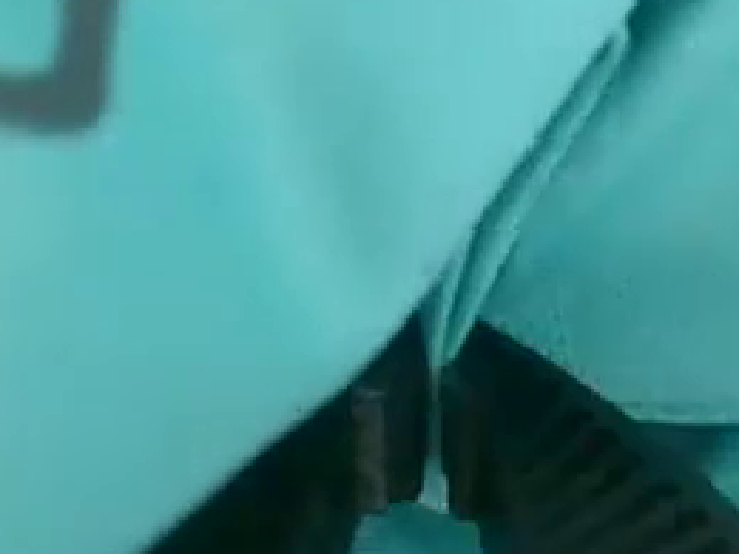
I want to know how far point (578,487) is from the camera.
Maybe 4.1 in.
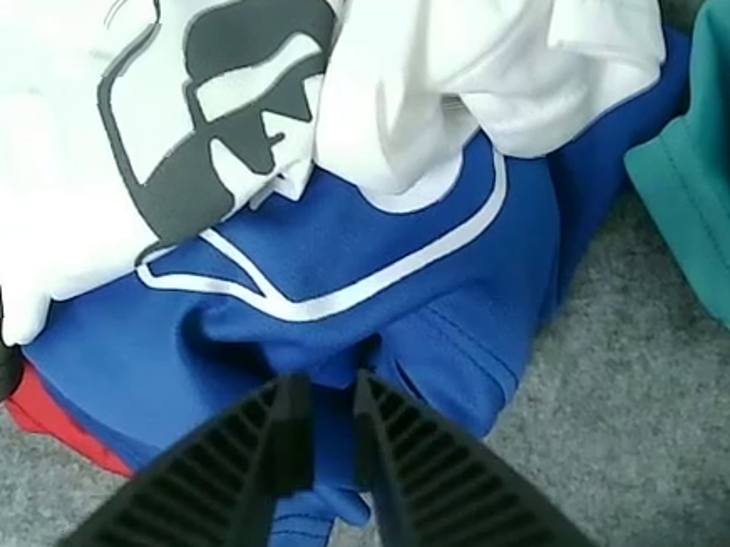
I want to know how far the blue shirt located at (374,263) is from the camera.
Maybe 7.1 in.
